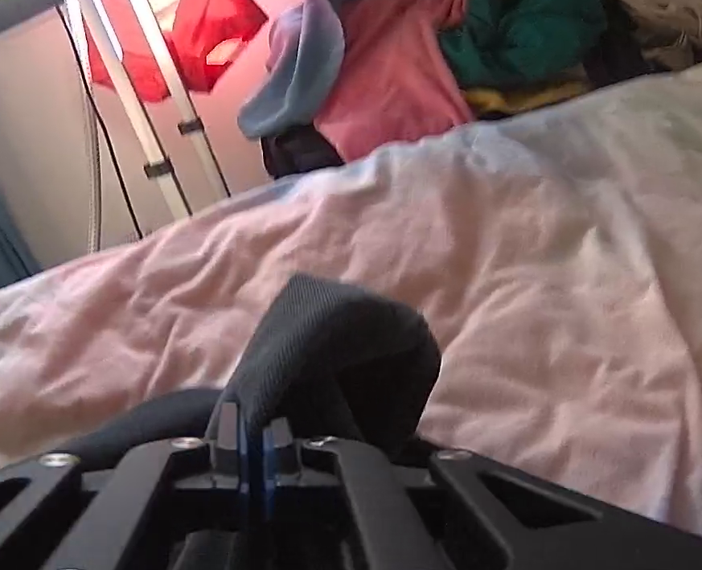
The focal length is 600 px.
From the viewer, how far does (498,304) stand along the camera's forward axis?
0.346 m

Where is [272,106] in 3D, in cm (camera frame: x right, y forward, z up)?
(-14.8, 113.6, 35.0)

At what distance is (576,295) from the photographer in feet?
1.100

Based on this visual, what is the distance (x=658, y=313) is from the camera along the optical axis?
0.303 m

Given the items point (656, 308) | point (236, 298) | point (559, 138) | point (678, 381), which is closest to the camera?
point (678, 381)

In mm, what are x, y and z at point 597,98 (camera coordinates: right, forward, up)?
(235, 509, 169)

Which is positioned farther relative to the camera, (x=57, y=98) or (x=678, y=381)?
(x=57, y=98)

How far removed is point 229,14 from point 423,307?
914 mm

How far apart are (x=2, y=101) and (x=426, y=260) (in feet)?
4.992

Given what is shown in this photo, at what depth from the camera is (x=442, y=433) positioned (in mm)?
291

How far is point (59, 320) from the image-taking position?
15.98 inches

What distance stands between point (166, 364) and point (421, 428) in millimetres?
170

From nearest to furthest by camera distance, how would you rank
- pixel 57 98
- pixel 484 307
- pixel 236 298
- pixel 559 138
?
1. pixel 484 307
2. pixel 236 298
3. pixel 559 138
4. pixel 57 98

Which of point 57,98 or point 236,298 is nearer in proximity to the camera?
point 236,298

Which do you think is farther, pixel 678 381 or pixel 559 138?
pixel 559 138

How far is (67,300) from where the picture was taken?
1.387 feet

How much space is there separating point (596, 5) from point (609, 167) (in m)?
0.704

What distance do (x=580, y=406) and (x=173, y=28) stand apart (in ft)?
3.475

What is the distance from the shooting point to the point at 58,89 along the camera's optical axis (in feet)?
4.699

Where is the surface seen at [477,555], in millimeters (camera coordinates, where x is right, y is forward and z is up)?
(18, 72, -35)

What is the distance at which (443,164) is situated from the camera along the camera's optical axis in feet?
1.449

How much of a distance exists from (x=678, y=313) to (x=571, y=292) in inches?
2.62

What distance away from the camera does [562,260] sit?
1.182 ft
